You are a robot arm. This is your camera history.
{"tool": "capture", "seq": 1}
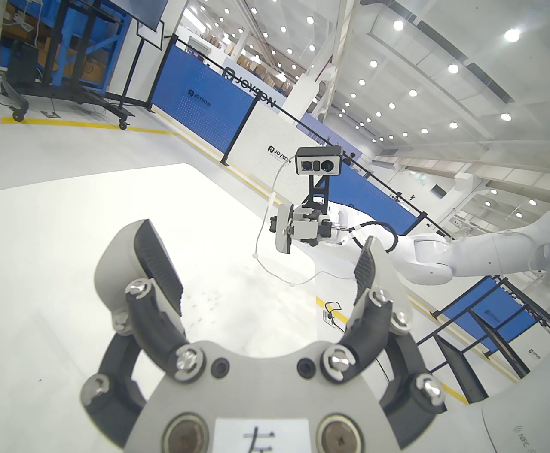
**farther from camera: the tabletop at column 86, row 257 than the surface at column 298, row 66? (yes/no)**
No.

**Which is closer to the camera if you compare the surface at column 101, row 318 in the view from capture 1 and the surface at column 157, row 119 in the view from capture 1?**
The surface at column 101, row 318 in the view from capture 1.

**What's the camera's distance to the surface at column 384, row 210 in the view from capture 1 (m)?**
3.06 meters.

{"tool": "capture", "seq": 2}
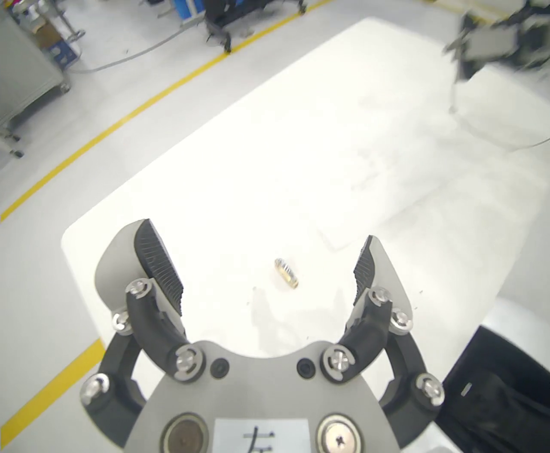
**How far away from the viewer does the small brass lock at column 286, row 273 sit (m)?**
0.31 meters.

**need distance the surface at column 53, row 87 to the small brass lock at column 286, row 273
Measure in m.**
3.54 meters.

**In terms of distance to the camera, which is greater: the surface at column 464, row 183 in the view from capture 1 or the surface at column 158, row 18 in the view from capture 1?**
The surface at column 464, row 183 in the view from capture 1.

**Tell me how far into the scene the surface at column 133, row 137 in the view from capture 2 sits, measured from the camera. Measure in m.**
1.55 meters.

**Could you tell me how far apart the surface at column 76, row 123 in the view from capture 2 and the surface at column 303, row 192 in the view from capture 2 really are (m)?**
2.45 meters.

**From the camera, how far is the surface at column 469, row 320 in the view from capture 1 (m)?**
3.68 meters.

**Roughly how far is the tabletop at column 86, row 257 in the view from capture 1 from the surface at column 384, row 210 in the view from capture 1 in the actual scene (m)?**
3.45 meters.

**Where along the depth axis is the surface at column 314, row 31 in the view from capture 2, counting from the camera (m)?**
1.81 meters.

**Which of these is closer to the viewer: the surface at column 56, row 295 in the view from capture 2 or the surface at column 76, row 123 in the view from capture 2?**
The surface at column 56, row 295 in the view from capture 2.

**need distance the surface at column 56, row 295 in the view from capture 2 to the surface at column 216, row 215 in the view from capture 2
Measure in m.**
1.45 meters.

